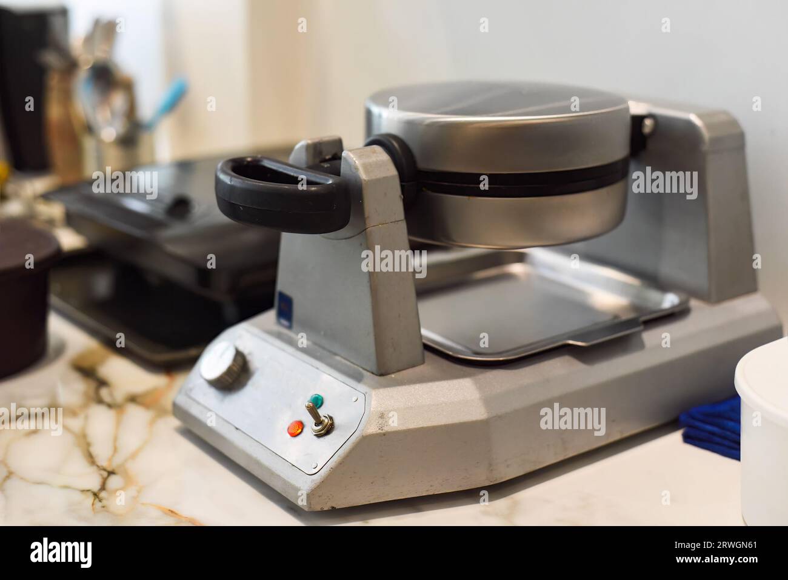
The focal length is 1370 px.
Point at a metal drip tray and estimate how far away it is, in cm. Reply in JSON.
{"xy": [530, 302], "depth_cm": 115.5}
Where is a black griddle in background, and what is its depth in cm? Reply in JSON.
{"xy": [162, 265], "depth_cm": 121.0}
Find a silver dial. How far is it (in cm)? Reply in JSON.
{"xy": [222, 365], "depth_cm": 104.1}
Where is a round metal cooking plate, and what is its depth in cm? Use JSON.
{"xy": [511, 160], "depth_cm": 98.0}
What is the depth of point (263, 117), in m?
1.678
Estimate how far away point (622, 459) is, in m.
1.031
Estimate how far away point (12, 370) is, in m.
1.170
